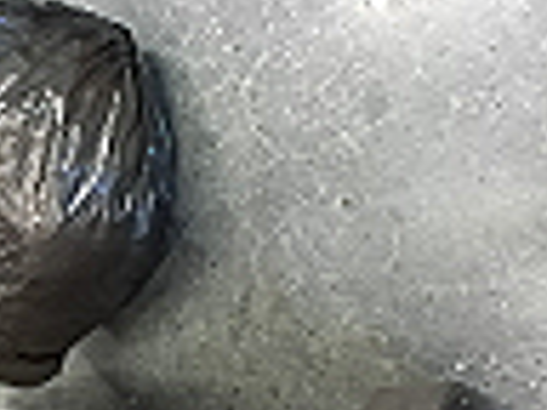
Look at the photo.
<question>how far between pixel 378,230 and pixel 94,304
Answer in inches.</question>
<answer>10 inches</answer>
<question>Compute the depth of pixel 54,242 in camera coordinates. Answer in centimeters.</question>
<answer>41 centimeters</answer>
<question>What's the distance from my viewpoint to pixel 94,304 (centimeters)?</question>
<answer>45 centimeters</answer>
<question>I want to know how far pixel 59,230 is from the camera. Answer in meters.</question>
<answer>0.41 meters</answer>
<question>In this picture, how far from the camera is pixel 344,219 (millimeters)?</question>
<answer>410 millimeters</answer>
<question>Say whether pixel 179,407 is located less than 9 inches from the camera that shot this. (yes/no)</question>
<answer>No</answer>
